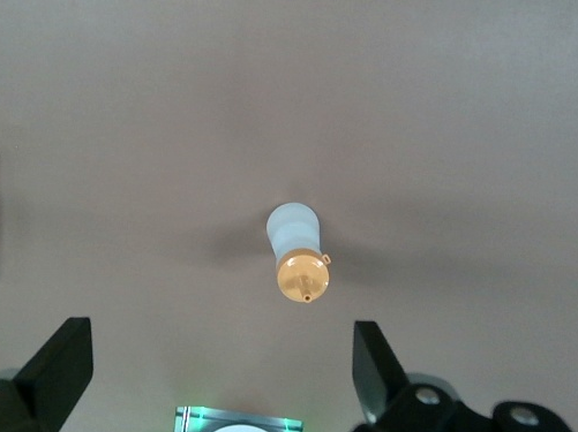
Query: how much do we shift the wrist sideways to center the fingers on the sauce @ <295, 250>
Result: Looks like 5.6 centimeters right.
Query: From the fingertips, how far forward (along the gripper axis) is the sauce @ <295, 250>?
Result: Still 30.1 centimeters.
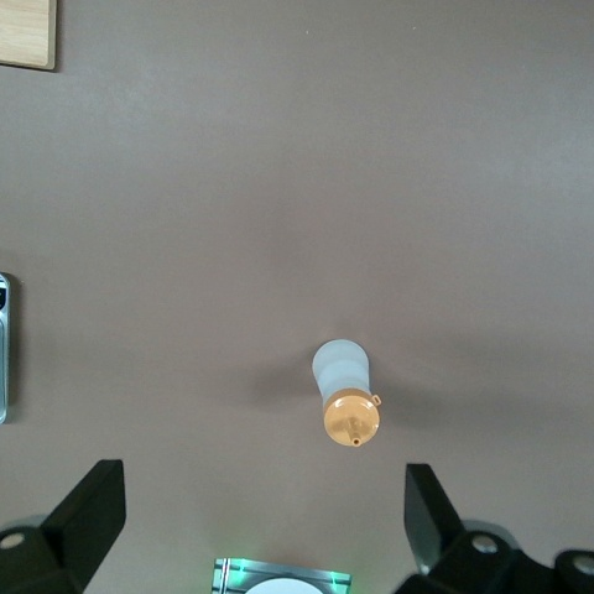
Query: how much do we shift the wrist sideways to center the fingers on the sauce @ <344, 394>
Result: Looks like 5.7 centimeters right.
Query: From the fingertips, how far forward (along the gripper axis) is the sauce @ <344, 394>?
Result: Still 29.3 centimeters.
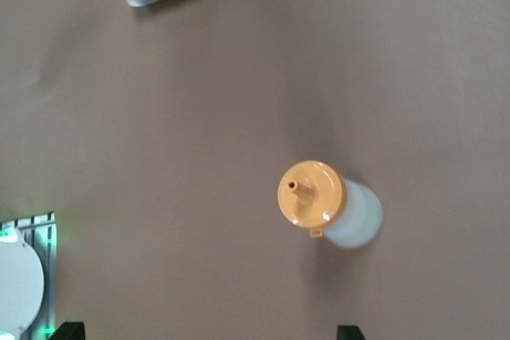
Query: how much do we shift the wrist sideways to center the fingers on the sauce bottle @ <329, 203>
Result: Looks like 7.8 centimeters right.
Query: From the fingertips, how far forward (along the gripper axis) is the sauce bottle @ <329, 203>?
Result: Still 16.7 centimeters.
